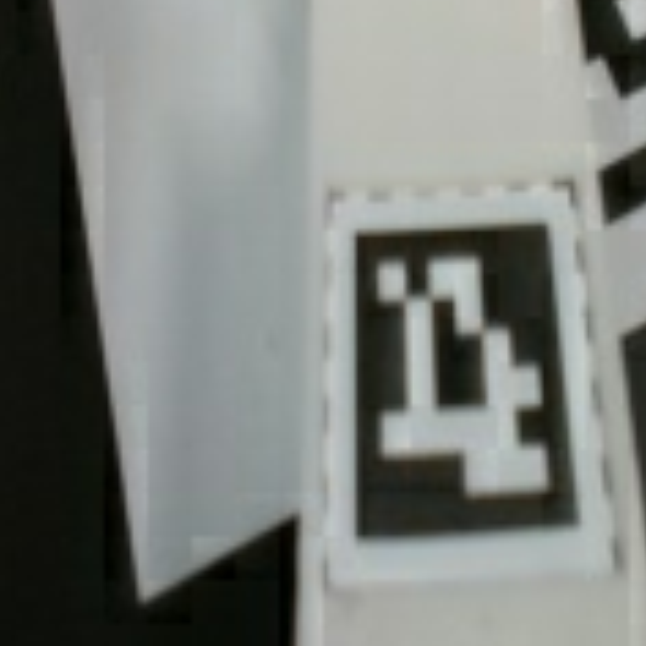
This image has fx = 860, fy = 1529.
Depth of pixel x=30, y=52 from the viewer?
A) 3 inches
B) 5 inches
C) 2 inches
B)
Check: pixel x=281, y=79 nearer than 3 inches to camera?
A) No
B) Yes
A)
Find the distance between pixel x=73, y=593 and the camera.
A) 3 inches
B) 2 inches
C) 4 inches
D) 7 inches
C)
Work out how far pixel x=139, y=194 is from the camera's viewpoint.
A) 11 inches
B) 2 inches
C) 5 inches
D) 1 inch
C)
